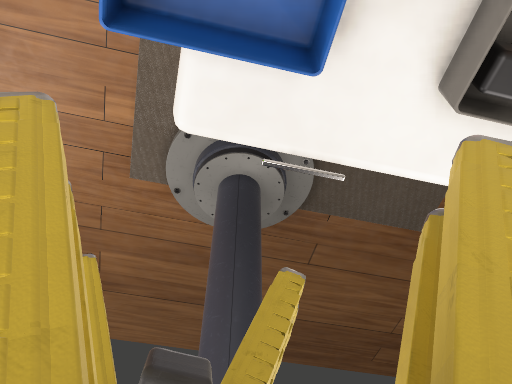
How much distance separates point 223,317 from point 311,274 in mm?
1022

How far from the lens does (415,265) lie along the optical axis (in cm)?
14.3

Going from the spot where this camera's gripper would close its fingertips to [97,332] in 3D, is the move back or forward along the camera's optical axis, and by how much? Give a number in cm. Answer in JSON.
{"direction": "forward", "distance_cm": 10.0}

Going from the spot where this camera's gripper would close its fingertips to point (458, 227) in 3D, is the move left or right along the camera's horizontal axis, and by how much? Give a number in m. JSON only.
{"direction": "right", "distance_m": 0.046}

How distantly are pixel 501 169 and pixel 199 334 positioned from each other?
2290 mm

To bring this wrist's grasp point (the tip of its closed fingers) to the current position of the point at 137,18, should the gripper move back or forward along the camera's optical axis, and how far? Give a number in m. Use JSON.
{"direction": "forward", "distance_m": 0.301}

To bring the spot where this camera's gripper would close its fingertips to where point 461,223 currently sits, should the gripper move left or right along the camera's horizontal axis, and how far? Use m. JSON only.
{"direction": "right", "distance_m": 0.047}

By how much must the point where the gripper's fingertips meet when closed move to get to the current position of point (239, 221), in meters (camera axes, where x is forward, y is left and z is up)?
(1.136, 0.049, -0.094)

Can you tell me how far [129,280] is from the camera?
6.582 ft

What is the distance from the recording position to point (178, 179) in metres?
1.605

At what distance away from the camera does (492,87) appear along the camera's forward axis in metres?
0.473

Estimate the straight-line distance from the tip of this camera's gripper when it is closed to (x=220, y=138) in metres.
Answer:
0.445

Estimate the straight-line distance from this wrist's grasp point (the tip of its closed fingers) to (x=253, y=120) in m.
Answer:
0.422

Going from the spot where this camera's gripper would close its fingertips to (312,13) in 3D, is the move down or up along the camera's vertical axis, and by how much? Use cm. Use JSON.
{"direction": "up", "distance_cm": 18.7}

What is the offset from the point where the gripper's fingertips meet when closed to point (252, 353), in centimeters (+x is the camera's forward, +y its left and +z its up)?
(9.9, 0.2, -9.8)

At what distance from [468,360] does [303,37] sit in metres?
0.465

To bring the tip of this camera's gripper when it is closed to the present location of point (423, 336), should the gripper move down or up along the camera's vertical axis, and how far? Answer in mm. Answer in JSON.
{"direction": "down", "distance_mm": 44}

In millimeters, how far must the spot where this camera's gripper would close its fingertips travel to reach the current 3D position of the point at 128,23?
349

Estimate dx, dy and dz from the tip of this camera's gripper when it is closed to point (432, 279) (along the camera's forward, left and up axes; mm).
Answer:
(-20, -51, -33)

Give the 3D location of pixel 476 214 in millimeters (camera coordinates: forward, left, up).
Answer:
(104, -52, -5)
